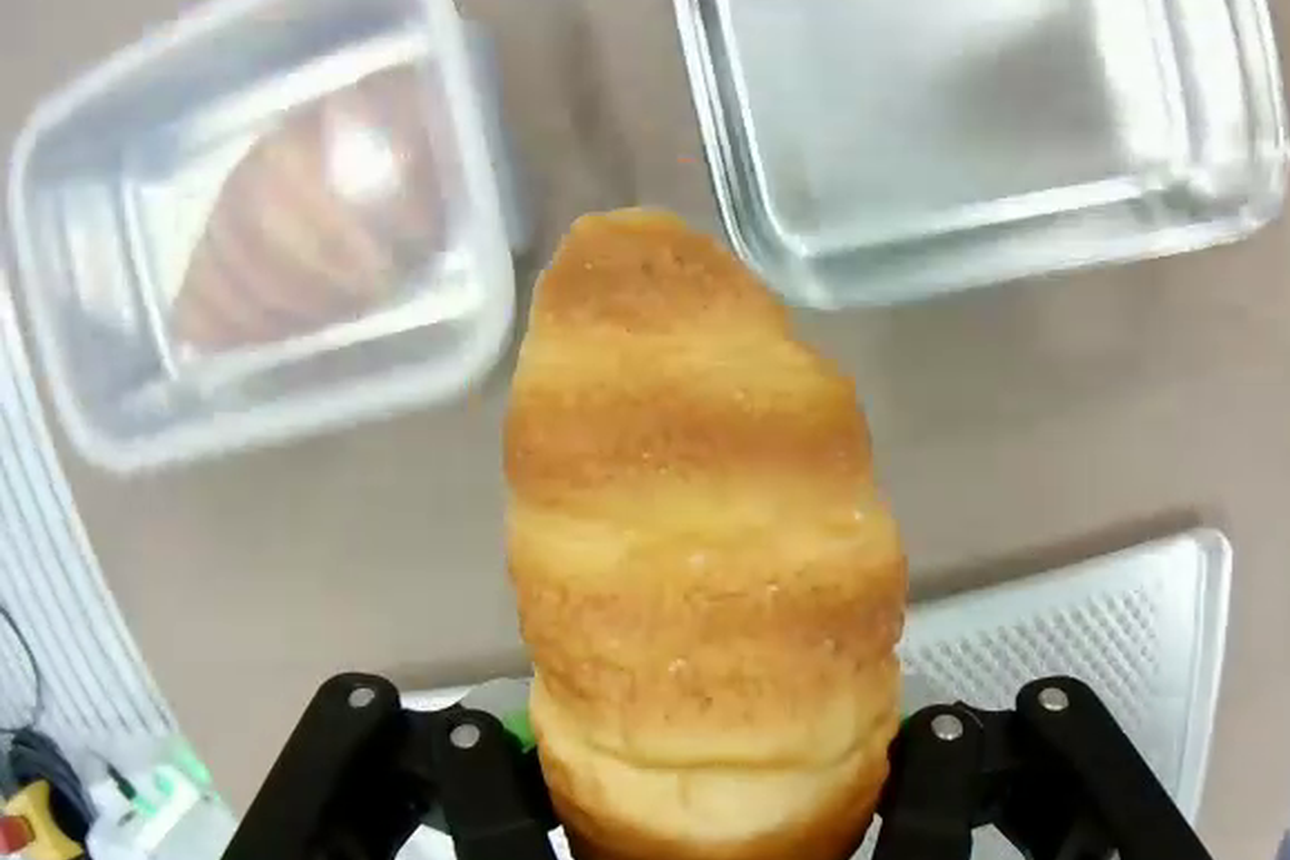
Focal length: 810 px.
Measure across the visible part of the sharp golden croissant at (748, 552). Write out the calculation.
Real size ≈ 4.8 cm
Edges: (509, 559), (901, 548)
Apparent size = √((901 − 509)² + (559 − 548)²) = 392 px
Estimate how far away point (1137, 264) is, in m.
0.27
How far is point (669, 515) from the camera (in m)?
0.09
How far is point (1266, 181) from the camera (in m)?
0.21
